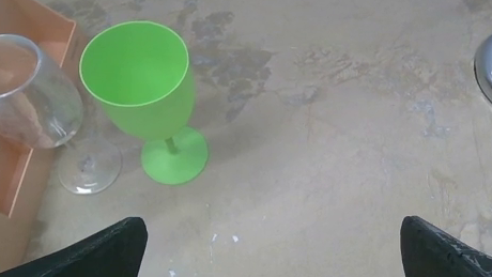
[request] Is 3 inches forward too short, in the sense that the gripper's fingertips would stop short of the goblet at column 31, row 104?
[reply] yes
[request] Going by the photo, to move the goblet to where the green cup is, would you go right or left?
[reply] right
